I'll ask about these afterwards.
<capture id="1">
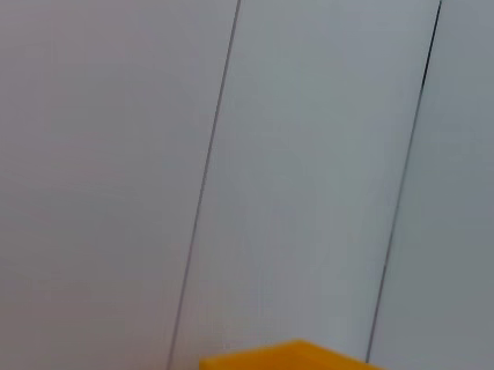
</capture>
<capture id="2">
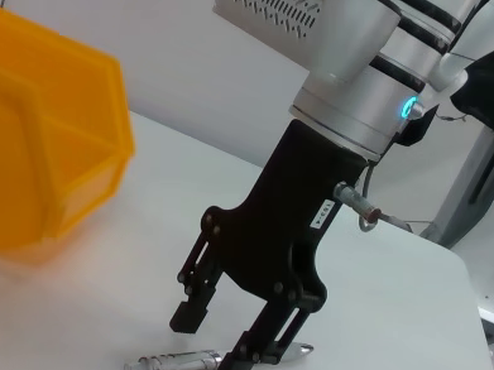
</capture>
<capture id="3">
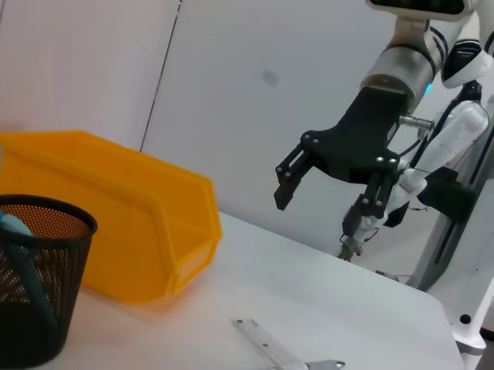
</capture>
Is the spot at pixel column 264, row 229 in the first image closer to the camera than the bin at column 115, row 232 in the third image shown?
no

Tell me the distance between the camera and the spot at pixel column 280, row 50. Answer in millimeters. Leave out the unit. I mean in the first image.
608

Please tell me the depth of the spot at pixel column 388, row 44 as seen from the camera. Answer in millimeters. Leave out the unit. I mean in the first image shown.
778

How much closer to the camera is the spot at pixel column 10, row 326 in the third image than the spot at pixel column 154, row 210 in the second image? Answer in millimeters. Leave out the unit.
326

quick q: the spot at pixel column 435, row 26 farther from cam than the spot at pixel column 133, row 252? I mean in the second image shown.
no

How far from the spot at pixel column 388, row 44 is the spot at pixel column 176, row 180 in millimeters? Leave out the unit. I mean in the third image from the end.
359

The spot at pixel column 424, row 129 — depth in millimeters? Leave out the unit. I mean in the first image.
883

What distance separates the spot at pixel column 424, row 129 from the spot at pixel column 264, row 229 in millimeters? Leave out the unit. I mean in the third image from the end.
336

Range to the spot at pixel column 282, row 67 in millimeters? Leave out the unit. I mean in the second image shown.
877

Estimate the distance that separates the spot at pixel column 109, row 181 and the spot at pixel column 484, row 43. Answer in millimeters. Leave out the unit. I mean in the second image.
1686

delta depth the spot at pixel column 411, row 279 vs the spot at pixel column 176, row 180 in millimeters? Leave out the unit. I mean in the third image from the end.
358

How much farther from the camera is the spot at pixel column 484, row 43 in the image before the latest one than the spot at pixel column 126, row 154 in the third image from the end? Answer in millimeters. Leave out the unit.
1554

